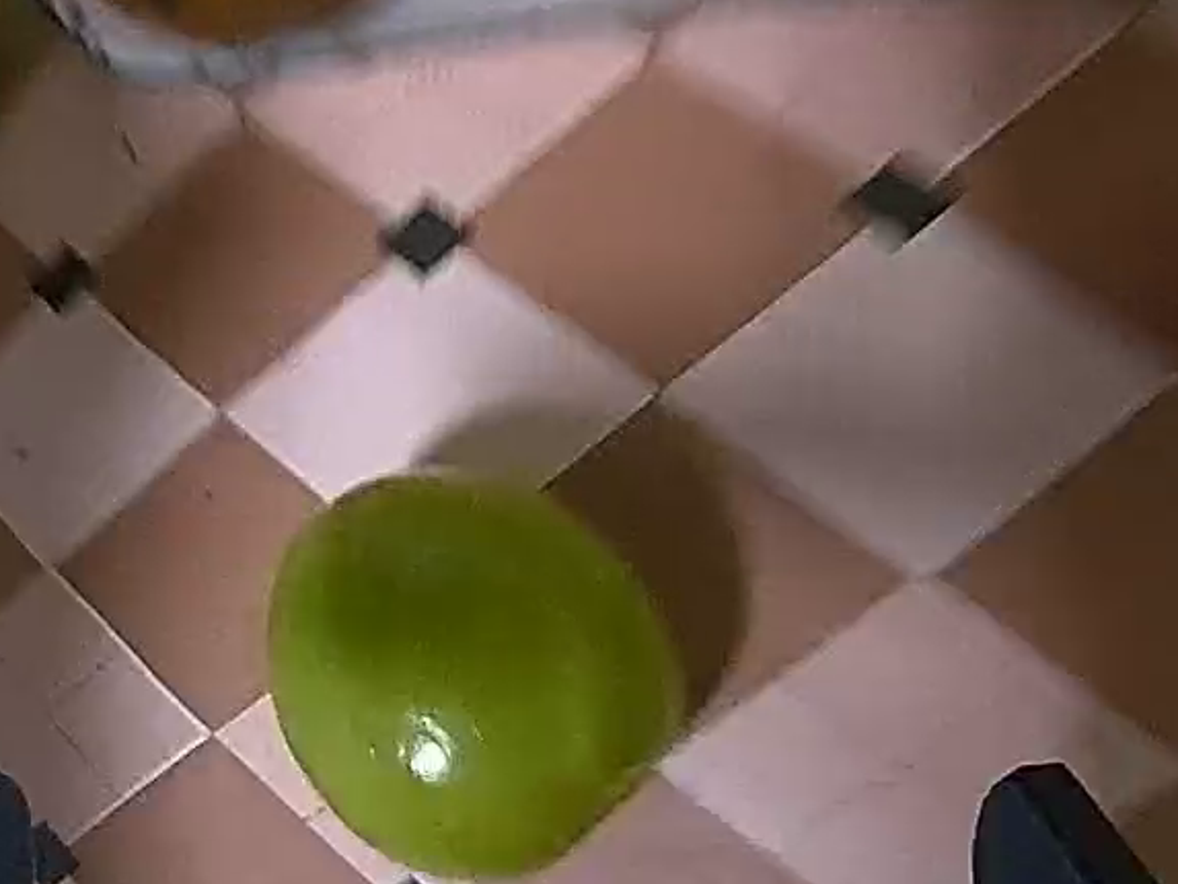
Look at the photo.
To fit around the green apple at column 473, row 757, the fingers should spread 58 mm.
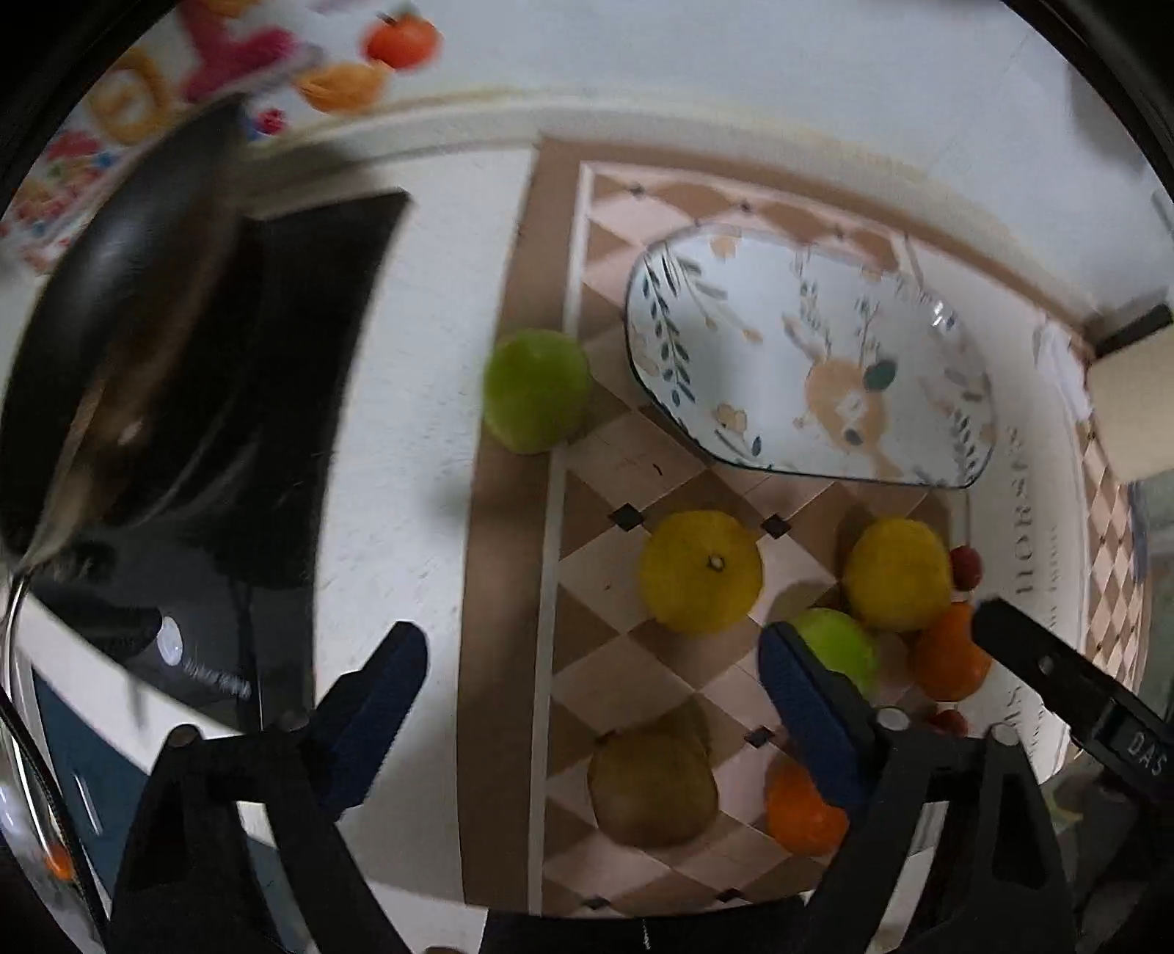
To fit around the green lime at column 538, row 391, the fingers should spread 51 mm.
